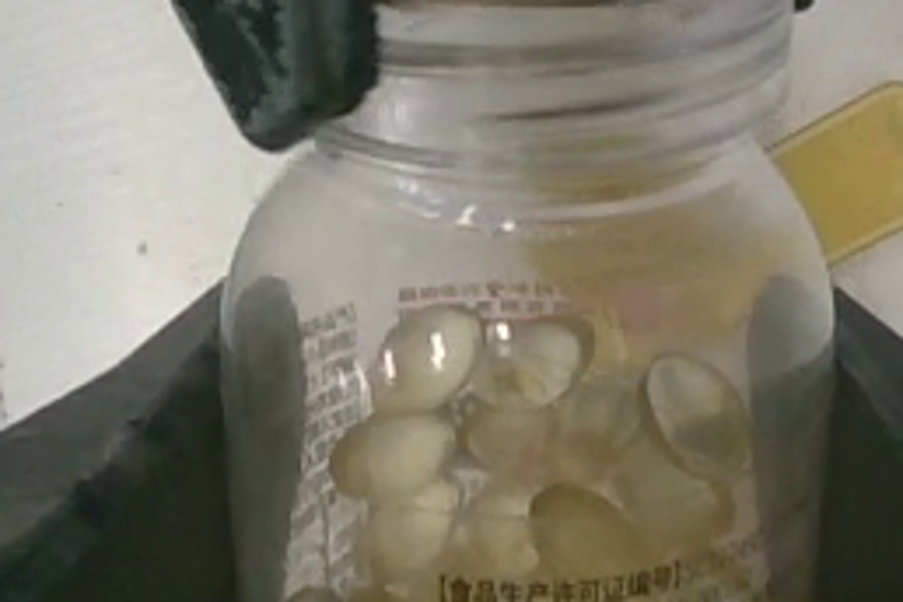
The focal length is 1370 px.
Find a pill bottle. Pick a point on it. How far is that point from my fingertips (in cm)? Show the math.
Where the fingertips would meet: at (531, 290), depth ≈ 14.9 cm
Pill bottle: at (533, 435), depth ≈ 9.5 cm
Forward = object depth − fingertip depth = 9.5 − 14.9 = -5.4 cm
Right of the fingertips ≈ 0.1 cm
Down from the fingertips ≈ 0.4 cm
Total distance = √(forward² + right² + down²) = √((-5.4)² + 0.1² + 0.4²) = 5.4 cm
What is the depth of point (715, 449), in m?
0.099
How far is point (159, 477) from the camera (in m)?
0.093
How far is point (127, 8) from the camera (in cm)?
33.3
